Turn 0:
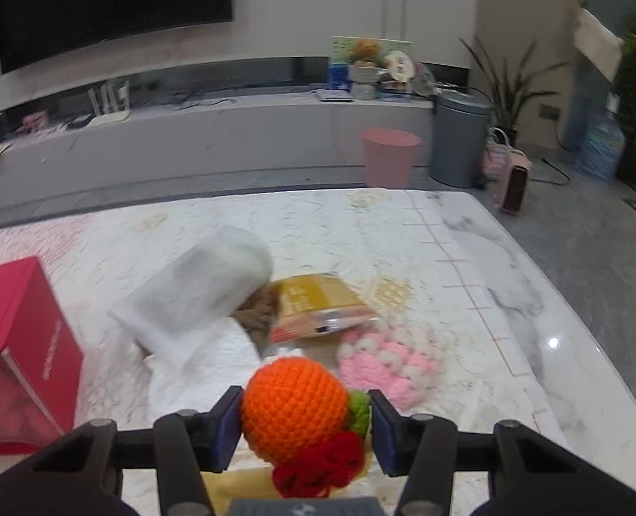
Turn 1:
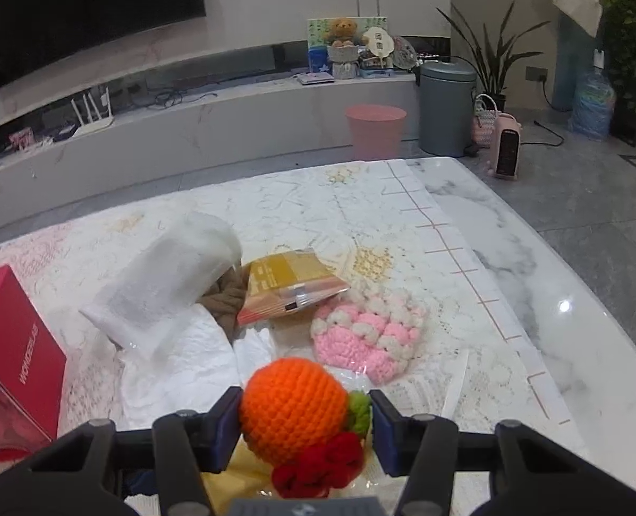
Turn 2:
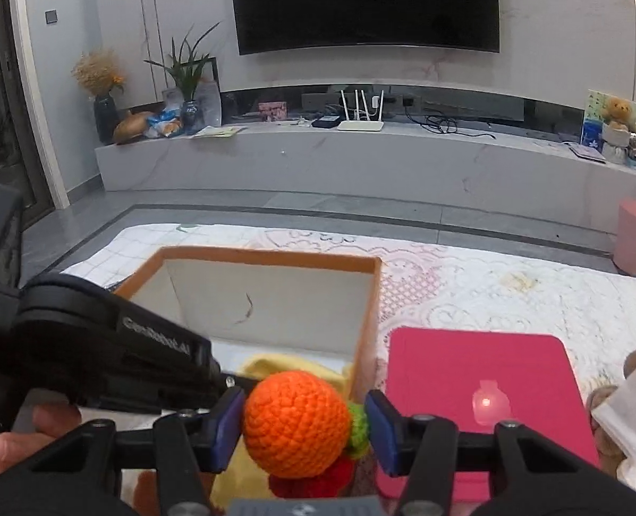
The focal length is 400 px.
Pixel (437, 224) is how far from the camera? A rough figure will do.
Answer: 1498 mm.
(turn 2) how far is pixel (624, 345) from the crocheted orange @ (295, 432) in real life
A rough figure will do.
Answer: Roughly 430 mm in a straight line.
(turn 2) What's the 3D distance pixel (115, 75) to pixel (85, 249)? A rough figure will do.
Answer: About 1178 mm apart.
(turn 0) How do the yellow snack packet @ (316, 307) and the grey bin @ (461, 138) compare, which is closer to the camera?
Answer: Looks like the yellow snack packet.
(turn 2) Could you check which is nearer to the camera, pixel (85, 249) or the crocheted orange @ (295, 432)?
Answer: Pretty sure it's the crocheted orange @ (295, 432).
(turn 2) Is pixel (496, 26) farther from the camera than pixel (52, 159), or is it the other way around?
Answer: Pixel (52, 159) is further.
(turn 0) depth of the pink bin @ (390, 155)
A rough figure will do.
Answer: 1392 mm.
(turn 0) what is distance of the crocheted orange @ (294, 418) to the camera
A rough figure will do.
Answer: Its depth is about 104 mm.
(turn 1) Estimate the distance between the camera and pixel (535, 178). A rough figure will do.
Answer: 1431 mm, roughly.
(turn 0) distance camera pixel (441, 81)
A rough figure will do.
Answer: Estimated at 1814 mm.
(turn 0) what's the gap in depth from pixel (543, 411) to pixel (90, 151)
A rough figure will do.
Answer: My estimate is 1248 mm.
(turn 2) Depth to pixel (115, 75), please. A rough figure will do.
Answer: It's roughly 2024 mm from the lens.
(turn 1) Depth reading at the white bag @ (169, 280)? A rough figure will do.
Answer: 304 mm from the camera.
